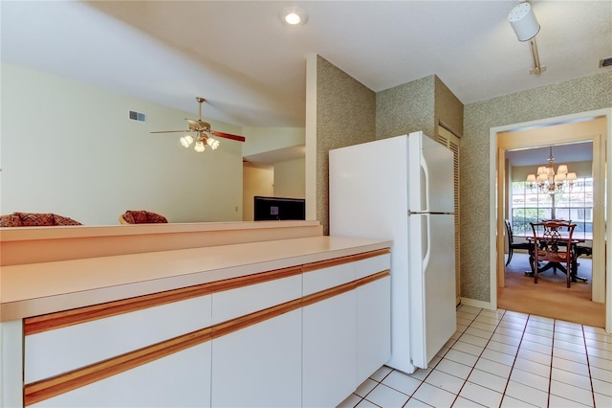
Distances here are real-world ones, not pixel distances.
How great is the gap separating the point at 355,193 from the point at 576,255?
461 centimetres

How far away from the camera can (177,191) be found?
463 centimetres

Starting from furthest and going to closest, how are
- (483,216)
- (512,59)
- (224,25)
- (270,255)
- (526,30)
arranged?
1. (483,216)
2. (512,59)
3. (224,25)
4. (526,30)
5. (270,255)

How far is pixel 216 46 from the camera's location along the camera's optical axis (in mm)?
2254

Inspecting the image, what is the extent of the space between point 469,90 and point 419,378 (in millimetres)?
2795

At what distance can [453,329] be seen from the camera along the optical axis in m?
2.19

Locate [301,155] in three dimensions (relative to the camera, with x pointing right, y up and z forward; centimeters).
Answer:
(-10, 113, 630)

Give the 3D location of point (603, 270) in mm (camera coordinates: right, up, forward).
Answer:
(3452, -770, 3127)

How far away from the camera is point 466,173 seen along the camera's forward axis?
3.26 meters

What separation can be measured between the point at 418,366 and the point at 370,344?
0.43 m

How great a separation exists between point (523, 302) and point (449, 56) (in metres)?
3.01

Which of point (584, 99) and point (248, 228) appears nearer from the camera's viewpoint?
point (248, 228)

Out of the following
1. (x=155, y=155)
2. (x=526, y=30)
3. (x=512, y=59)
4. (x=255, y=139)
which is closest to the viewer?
(x=526, y=30)

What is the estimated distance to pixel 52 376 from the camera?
650 mm

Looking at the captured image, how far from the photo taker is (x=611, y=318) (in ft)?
8.07

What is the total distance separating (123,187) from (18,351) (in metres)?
4.04

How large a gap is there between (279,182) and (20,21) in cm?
516

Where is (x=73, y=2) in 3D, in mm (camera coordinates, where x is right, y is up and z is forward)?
(-1614, 1395, 1870)

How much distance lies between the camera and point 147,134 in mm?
4297

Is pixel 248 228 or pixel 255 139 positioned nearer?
pixel 248 228

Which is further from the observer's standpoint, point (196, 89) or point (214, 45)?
point (196, 89)

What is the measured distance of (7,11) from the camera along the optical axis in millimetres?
1982

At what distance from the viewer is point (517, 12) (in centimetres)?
156
